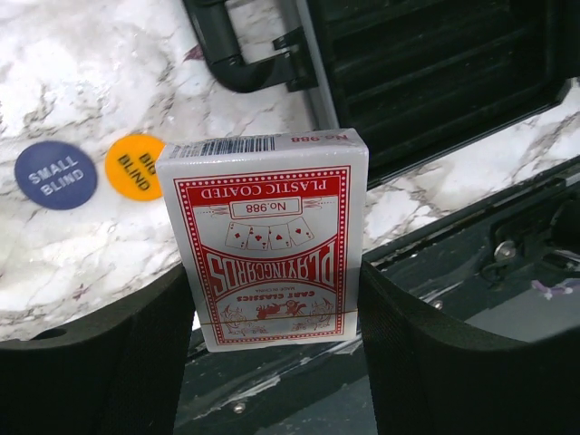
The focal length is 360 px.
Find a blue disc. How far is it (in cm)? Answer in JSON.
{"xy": [56, 174], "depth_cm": 23.9}
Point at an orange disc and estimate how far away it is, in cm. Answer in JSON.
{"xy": [134, 167], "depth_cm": 25.3}
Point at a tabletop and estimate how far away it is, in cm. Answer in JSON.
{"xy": [72, 72], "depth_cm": 22.5}
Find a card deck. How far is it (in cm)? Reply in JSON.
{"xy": [263, 245], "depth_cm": 12.3}
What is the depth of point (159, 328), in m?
0.100
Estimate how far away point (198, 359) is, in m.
0.332
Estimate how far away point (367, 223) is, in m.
0.337
